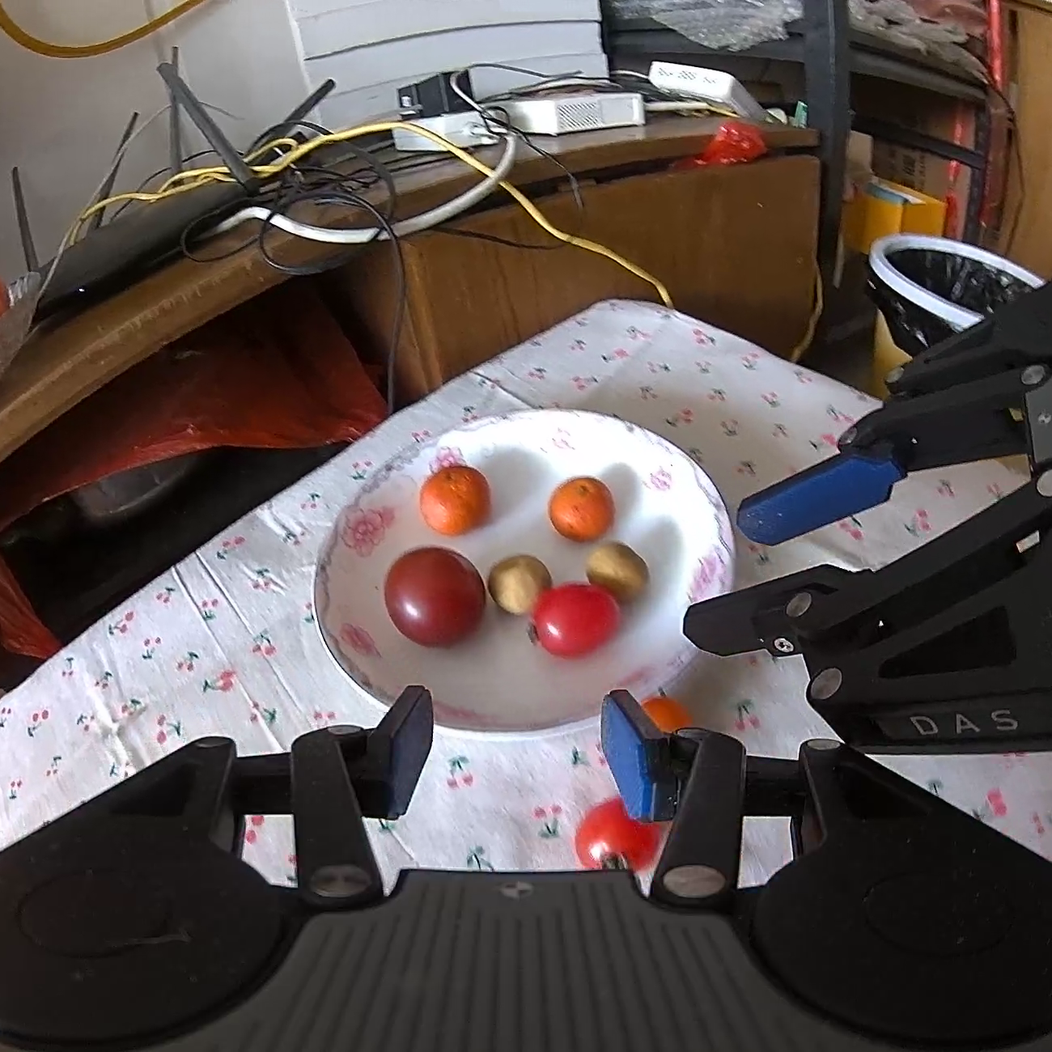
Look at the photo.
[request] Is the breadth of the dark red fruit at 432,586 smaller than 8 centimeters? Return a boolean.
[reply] True
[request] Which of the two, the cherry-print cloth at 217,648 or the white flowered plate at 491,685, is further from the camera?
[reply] cherry-print cloth
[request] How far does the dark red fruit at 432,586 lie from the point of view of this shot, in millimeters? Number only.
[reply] 230
